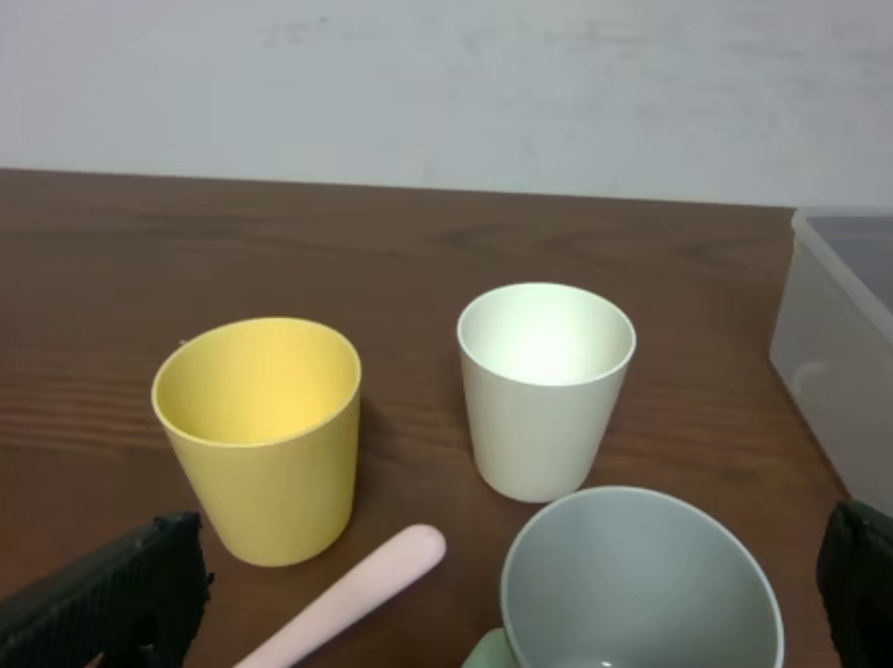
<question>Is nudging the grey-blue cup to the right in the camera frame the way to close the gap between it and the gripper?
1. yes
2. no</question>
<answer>2</answer>
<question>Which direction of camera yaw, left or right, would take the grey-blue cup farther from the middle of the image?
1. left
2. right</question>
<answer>1</answer>
